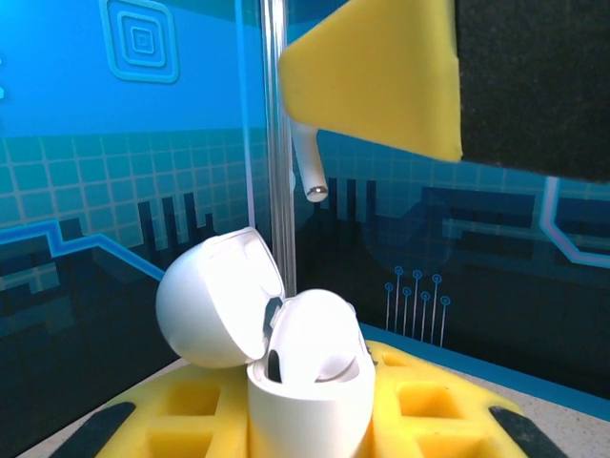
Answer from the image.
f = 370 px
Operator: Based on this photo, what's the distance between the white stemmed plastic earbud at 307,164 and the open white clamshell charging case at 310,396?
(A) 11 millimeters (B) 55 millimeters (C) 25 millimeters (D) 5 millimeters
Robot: (B) 55 millimeters
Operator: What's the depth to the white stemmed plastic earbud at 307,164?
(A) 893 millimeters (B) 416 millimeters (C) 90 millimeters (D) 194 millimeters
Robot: (C) 90 millimeters
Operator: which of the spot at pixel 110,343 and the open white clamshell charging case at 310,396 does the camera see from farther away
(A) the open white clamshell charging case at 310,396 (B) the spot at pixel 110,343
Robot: (B) the spot at pixel 110,343
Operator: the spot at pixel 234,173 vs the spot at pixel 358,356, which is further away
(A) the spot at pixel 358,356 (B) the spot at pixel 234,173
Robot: (B) the spot at pixel 234,173
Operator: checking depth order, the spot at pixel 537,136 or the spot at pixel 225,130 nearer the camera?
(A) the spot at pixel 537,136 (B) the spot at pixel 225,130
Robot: (A) the spot at pixel 537,136
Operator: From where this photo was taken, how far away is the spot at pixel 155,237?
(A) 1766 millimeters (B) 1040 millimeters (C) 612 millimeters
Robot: (C) 612 millimeters
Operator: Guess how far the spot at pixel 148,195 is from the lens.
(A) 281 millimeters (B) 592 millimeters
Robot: (B) 592 millimeters
